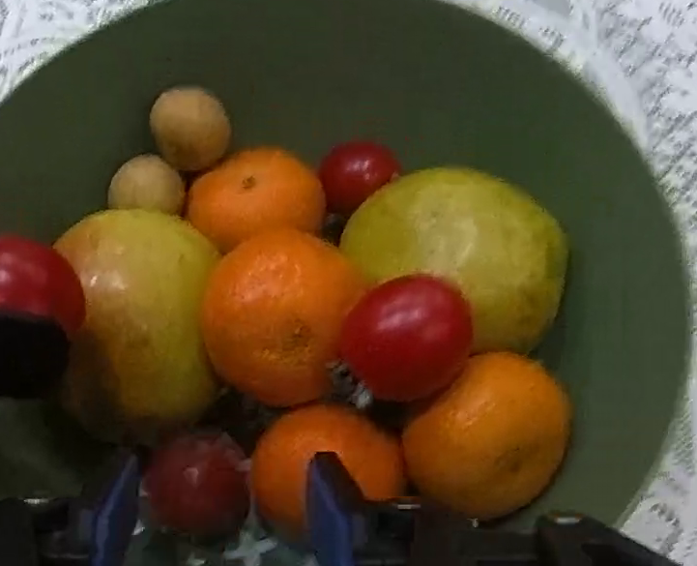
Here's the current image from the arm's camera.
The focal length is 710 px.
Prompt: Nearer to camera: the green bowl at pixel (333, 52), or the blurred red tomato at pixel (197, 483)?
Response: the blurred red tomato

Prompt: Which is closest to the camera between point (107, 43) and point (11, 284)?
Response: point (11, 284)

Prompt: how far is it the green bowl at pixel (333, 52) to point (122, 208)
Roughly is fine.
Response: roughly 0.09 m

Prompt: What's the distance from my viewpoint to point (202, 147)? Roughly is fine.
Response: roughly 0.23 m

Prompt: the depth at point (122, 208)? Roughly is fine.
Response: roughly 0.21 m

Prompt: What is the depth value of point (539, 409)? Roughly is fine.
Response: roughly 0.18 m

